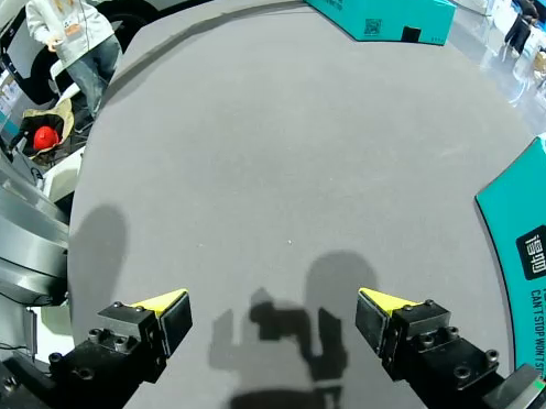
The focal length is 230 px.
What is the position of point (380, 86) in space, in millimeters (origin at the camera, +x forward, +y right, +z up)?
(330, 182, 202)

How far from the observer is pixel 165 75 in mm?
417

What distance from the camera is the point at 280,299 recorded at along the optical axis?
219 mm

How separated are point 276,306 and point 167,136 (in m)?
0.291

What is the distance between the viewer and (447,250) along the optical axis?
214 mm

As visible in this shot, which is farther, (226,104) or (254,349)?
(226,104)

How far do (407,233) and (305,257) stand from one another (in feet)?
0.395

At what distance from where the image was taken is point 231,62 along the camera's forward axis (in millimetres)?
399

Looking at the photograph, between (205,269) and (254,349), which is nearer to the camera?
(254,349)

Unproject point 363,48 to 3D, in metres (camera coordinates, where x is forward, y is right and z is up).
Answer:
(0.386, 0.192, 0.330)

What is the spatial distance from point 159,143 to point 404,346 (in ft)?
1.239

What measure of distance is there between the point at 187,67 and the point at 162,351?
512 mm

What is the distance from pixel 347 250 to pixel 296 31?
501 millimetres

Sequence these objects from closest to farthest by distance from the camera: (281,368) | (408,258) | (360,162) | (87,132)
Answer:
(281,368) → (408,258) → (360,162) → (87,132)

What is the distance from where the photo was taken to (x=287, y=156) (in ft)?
0.942

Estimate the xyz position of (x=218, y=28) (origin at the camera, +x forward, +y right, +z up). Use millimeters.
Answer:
(497, -149, 490)

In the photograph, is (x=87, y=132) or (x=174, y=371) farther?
(x=87, y=132)

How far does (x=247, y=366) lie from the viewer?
0.630ft

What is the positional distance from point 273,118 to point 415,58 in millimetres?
374

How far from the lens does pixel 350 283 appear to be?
21.7 cm

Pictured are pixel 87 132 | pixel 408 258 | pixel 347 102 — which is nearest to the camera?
pixel 408 258

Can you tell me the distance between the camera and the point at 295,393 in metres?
0.175

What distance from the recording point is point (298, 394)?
174 mm
